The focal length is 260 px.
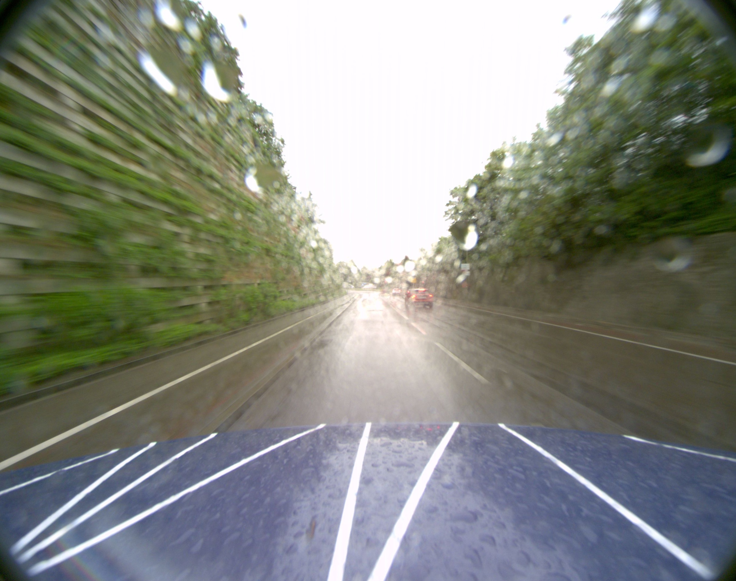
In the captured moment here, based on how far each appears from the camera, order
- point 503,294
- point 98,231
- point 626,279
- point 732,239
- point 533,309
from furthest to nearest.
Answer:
1. point 503,294
2. point 533,309
3. point 626,279
4. point 732,239
5. point 98,231

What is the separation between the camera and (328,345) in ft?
26.2

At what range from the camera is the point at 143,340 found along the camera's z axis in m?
5.60

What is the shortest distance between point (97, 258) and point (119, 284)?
653 millimetres

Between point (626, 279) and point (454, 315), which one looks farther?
point (454, 315)

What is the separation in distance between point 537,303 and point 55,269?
1709 cm

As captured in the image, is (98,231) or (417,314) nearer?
(98,231)

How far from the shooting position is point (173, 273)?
8283 mm

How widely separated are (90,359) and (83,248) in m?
2.44

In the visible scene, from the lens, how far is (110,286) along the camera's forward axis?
560cm

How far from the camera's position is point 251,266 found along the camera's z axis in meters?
13.4

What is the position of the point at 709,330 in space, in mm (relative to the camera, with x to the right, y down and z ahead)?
(8110, 874, 6162)

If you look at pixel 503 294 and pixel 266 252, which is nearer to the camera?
pixel 266 252

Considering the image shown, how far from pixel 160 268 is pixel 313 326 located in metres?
5.68

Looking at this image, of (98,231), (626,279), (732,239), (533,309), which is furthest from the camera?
(533,309)

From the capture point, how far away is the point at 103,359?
15.1ft

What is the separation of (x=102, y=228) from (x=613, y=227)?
16.1m

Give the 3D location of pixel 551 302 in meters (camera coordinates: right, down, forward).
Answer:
(8.69, 0.45, 12.34)

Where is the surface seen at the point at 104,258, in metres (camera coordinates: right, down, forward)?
(-5.81, -0.76, 5.67)

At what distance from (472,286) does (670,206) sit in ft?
58.5

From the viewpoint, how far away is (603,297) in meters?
9.44

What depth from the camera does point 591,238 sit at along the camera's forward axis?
10.3m

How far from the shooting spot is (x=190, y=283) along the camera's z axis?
855cm
